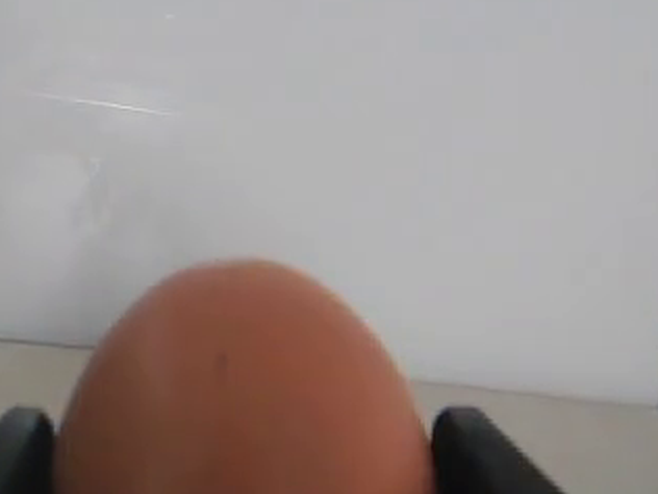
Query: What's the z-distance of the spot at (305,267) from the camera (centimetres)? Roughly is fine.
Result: 68
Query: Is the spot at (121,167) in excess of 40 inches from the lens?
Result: no
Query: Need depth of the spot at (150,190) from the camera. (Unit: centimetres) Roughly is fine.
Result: 64
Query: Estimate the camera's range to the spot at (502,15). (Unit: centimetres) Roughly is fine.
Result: 65
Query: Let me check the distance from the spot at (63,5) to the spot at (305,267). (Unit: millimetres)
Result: 227
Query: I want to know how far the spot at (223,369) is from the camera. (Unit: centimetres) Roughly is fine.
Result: 10
